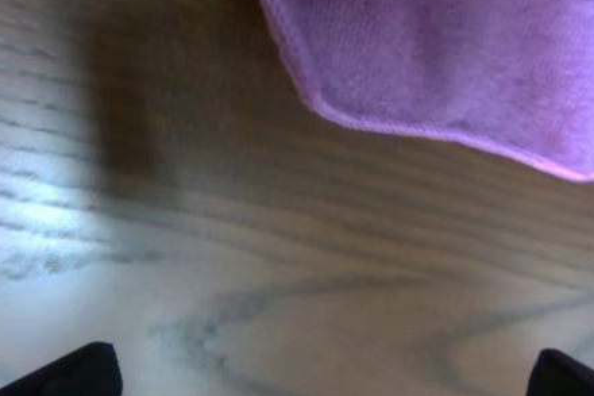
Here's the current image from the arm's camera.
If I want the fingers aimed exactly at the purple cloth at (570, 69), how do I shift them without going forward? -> right: 9.1 centimeters, then up: 5.0 centimeters
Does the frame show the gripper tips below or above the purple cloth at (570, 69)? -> below
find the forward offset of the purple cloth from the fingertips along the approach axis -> 9.3 centimeters
